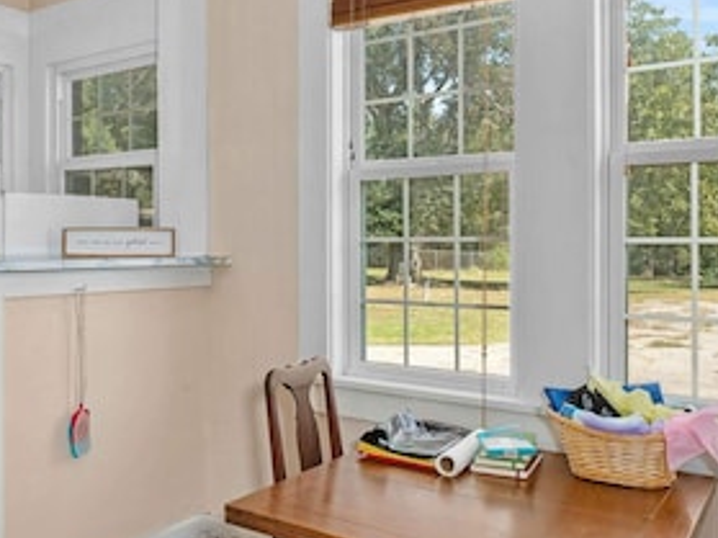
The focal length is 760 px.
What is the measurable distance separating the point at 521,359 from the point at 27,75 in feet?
9.21

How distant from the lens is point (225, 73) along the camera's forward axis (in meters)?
2.95

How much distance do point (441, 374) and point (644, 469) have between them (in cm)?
79

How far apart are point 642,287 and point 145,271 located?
1.67 metres

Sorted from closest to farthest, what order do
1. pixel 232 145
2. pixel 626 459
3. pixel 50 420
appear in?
pixel 626 459 < pixel 50 420 < pixel 232 145

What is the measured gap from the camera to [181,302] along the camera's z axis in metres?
2.93

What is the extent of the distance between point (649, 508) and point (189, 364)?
1795mm

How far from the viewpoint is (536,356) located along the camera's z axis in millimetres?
2326

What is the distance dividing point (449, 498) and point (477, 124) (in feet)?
4.00

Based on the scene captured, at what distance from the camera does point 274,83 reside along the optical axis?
2.81 metres

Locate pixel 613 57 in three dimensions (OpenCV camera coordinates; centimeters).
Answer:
(73, -61, 227)

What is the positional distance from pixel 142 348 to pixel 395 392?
95 centimetres

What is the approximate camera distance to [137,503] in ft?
9.10

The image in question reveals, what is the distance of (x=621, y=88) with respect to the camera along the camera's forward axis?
2.27 meters

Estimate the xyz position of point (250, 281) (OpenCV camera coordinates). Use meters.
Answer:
(-0.43, 0.05, 2.93)

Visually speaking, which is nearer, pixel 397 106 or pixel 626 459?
pixel 626 459

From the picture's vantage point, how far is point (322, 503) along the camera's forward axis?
5.70ft

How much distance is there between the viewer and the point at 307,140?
2.71m

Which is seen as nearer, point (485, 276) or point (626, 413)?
point (626, 413)

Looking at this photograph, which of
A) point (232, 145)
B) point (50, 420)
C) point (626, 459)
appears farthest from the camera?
point (232, 145)

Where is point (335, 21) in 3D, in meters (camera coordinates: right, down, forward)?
(-0.09, -0.87, 2.63)

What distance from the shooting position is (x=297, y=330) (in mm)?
2793
